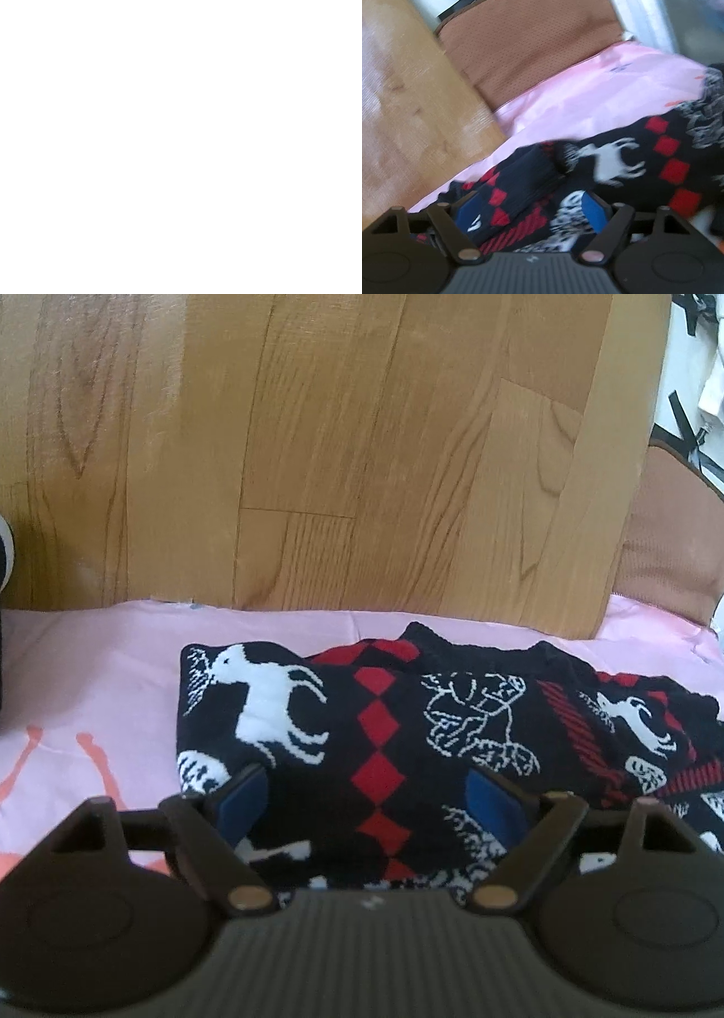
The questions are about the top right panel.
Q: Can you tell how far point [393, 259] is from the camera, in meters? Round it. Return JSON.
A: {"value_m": 0.05}
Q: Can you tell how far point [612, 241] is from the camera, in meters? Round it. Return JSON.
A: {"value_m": 0.06}
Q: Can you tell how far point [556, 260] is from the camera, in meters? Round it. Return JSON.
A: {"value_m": 0.05}
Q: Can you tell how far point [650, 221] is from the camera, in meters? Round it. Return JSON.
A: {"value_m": 0.08}
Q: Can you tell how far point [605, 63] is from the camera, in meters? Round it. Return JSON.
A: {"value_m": 0.34}
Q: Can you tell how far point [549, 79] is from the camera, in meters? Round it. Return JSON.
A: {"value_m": 0.35}
